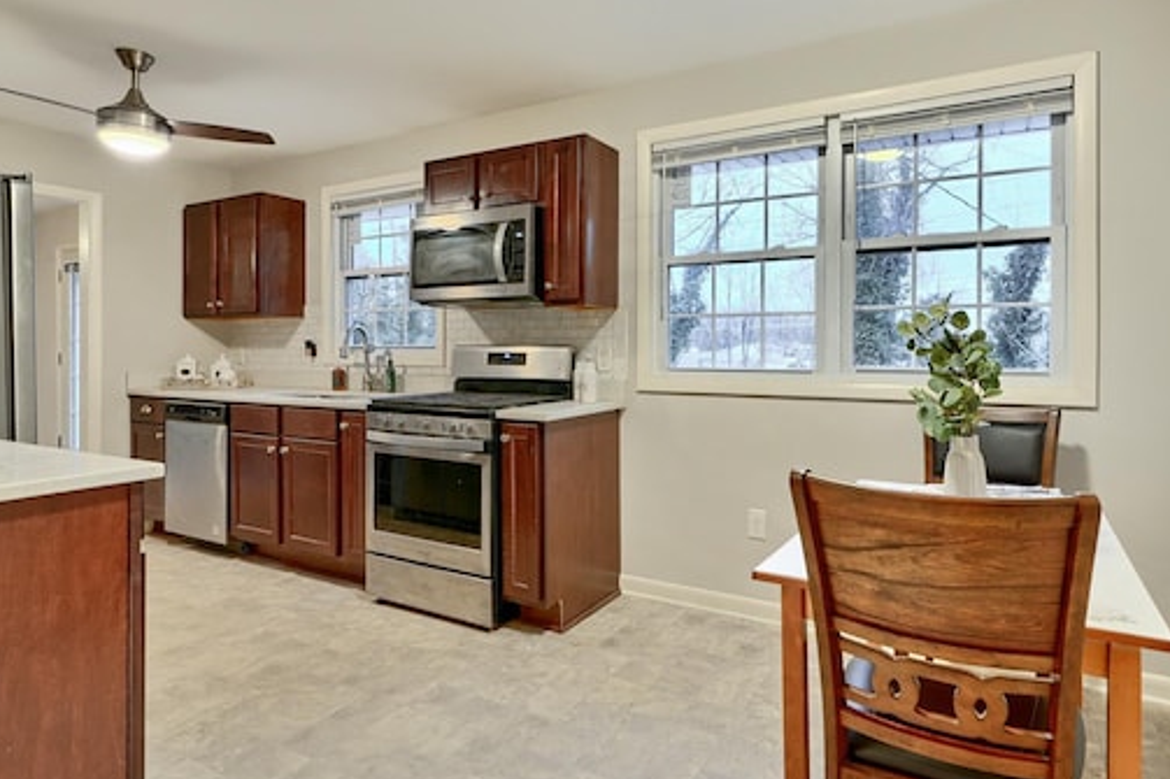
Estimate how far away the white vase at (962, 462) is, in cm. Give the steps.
Edge pixels: (964, 436), (964, 496)
Actual size ≈ 13.7 cm
Size in the image = 496 - 436 = 60 px
Focal length ≈ 680 px
Depth = focal length * actual size / size in the image = 680 * 13.7 / 60 = 155.3 cm
